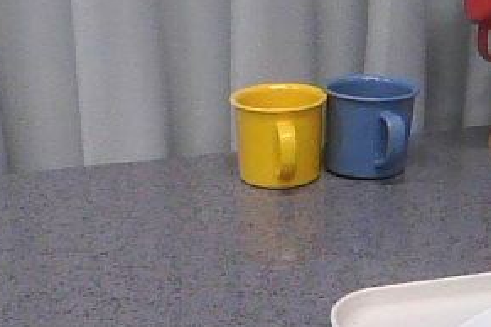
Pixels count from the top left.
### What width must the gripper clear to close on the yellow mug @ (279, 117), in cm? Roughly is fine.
7 cm

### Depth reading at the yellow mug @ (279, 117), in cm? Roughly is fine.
63 cm

